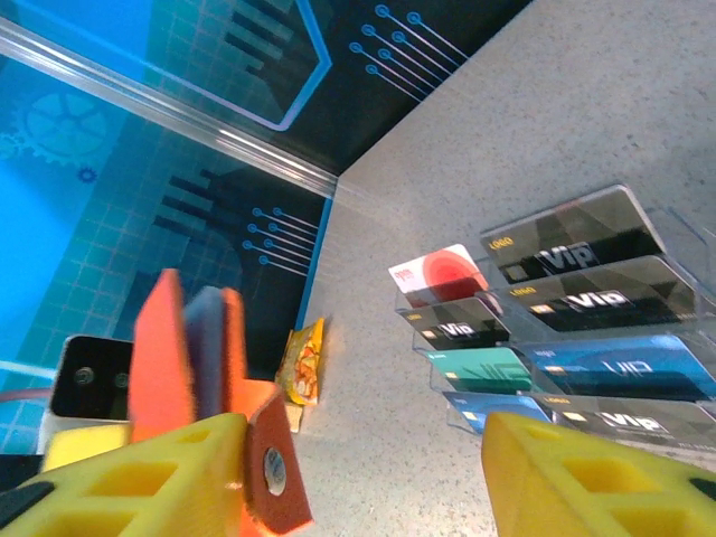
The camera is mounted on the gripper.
What's the depth of the black card seen at column 600, row 228 in this frame (millimeters)? Reply in plain English.
Answer:
The camera is 196 mm from the black card seen at column 600, row 228.
Distance and direction, both horizontal and vertical, from the gripper's aim to the black card seen at column 600, row 228 (millimeters)? Reply in plain English.
Answer:
Just 107 mm right and 3 mm up.
